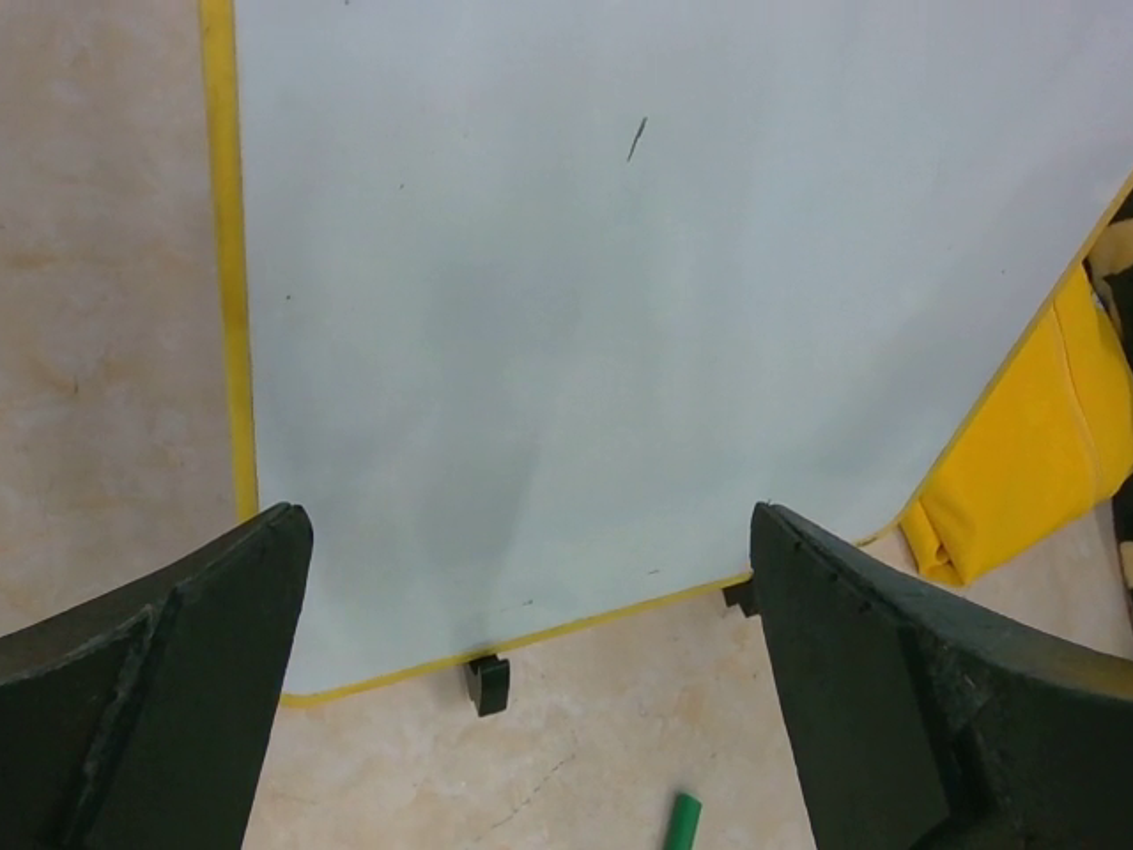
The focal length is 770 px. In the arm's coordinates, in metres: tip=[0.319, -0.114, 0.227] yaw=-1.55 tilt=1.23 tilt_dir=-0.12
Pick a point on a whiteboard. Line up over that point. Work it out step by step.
Whiteboard: at (662, 238)
Going straight down, the gripper lands at: (385, 598)
Gap right in the picture ≈ 0.051 m
Gap up in the picture ≈ 0.092 m
Picture right, in the arm's axes = (cos(yaw), sin(yaw)) = (cos(-1.55), sin(-1.55)) = (0.021, -1.000)
Picture up, in the arm's axes = (-sin(yaw), cos(yaw)) = (1.000, 0.021)
Move = gap right × picture right + gap up × picture up = 0.051 × (0.021, -1.000) + 0.092 × (1.000, 0.021) = (0.093, -0.049) m
Target = tip + move = (0.319, -0.114) + (0.093, -0.049) = (0.412, -0.163) m
Distance to move = √(0.093² + (-0.049)²) = 0.105 m
Lined up before the move (within 0.02 m)? 0.105 ≥ 0.02, so no
